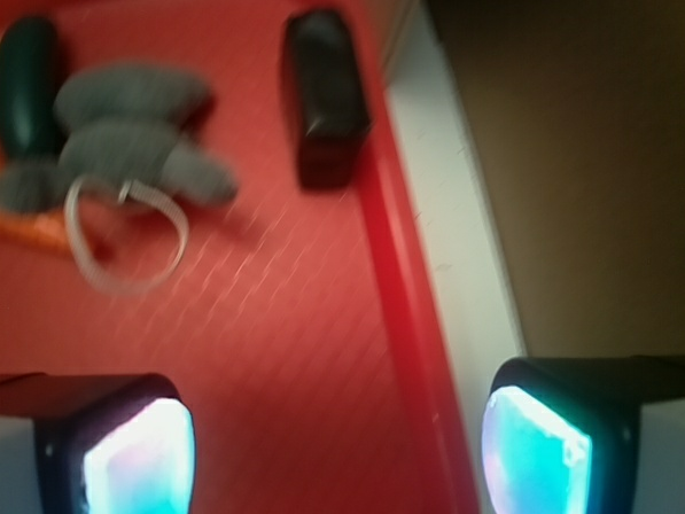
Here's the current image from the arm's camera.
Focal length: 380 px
How far do you reckon the grey plush mouse located at (121, 142) is from pixel (235, 24)? Roughly is fine.
Answer: ~4 in
Check whether the distance from the camera to the grey plush mouse located at (121, 142) is below 2 in. Write 1 for yes and 0 for no.
Answer: 0
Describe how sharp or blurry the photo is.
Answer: Somewhat blurry.
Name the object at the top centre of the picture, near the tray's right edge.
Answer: It is a black rectangular block.
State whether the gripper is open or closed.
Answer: The gripper is open.
Estimate depth: the point located at (324, 94). Roughly is fine.
Answer: ~5 in
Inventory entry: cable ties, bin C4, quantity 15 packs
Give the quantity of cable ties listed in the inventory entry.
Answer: 15 packs
